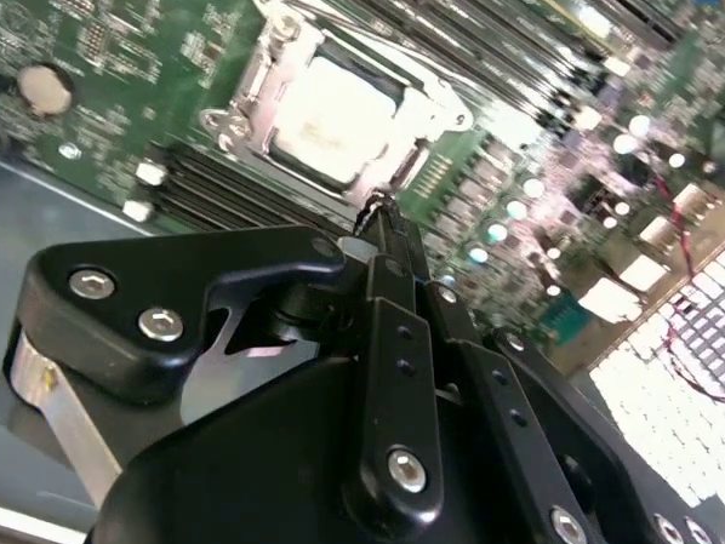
Q1. What's the spatial distance between point (524, 293) and point (112, 114), in mm?
A1. about 220 mm

Q2. Please verify whether the lens is less than 100 mm from point (126, 435). Reply YES or NO.
A2. YES

Q3. Tell me which of point (524, 293) and point (464, 342) is more distant from the lens.
A3. point (524, 293)

Q4. Between point (112, 114) and point (521, 325), what's closest to the camera?
A4. point (112, 114)

Q5. From this vantage point, how far off is point (308, 114), in mm?
A5. about 202 mm

